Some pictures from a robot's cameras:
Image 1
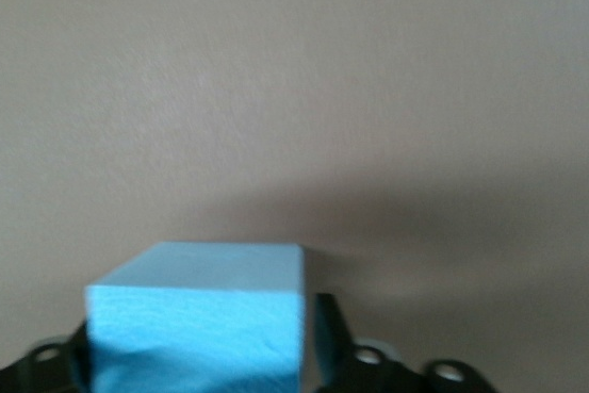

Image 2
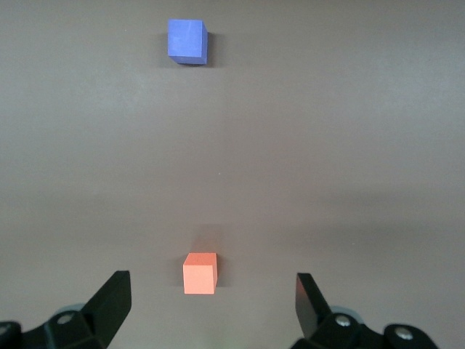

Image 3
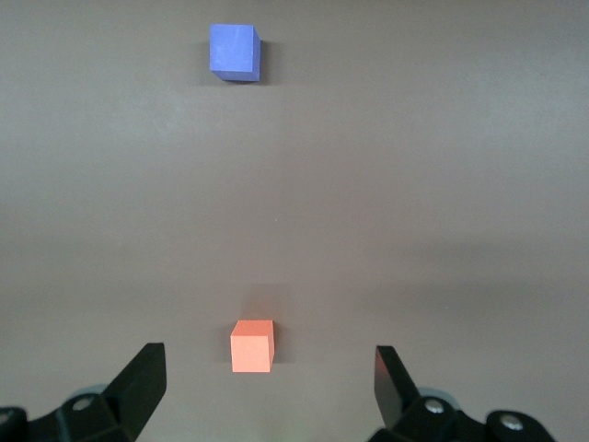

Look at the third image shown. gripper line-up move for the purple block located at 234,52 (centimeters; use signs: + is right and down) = (-7.1, -25.3)
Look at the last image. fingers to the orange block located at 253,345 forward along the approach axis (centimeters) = 37.7
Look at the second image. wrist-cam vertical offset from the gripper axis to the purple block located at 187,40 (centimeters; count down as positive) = -25.4
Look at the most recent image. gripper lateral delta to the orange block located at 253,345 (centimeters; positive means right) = -5.4
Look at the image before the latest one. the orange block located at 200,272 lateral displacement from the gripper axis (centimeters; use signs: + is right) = -5.4
